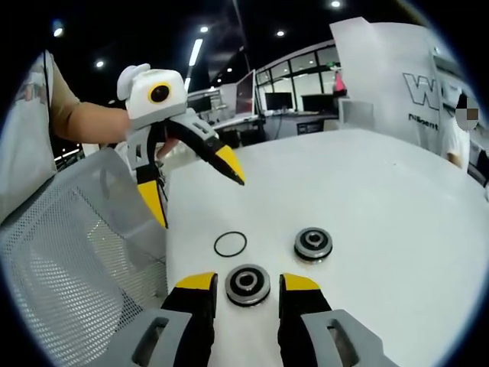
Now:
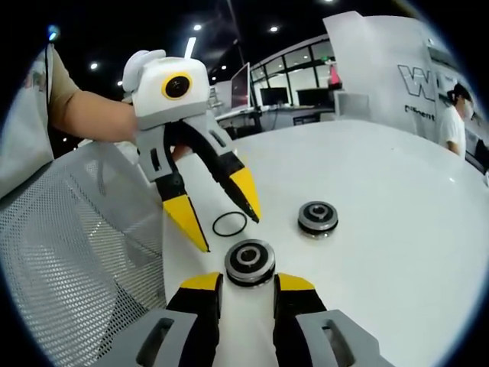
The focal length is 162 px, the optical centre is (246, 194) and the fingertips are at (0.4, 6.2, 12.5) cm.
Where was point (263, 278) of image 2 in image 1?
[260, 299]
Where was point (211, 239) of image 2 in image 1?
[212, 258]
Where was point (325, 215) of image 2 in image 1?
[320, 243]
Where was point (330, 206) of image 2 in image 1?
[325, 232]
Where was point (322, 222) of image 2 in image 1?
[317, 250]
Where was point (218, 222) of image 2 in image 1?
[219, 242]
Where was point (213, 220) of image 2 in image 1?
[215, 239]
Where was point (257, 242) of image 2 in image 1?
[254, 267]
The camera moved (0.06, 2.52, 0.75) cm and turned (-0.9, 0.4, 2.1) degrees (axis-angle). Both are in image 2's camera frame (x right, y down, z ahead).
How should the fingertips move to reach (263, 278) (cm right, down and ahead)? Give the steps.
In image 1: (260, 299)
Lens distortion: too large to triangulate
Depth ≈ 11.2 cm
Right of the camera ≈ 1.3 cm
Down from the camera ≈ 6.4 cm
From the fingertips = (right, down, depth) - fingertips = (1.3, 6.4, 11.2) - (0.4, 6.2, 12.5) = (0.9, 0.2, -1.3) cm
Is that point where the fingertips would close? yes
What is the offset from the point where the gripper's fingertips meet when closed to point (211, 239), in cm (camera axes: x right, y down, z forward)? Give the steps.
In image 1: (212, 258)
Lens distortion: too large to triangulate
Depth ≈ 17.5 cm
Right of the camera ≈ -4.0 cm
Down from the camera ≈ 5.1 cm
From the fingertips = (right, down, depth) - fingertips = (-4.0, 5.1, 17.5) - (0.4, 6.2, 12.5) = (-4.4, -1.1, 5.0) cm
Is that point where the fingertips would close? no
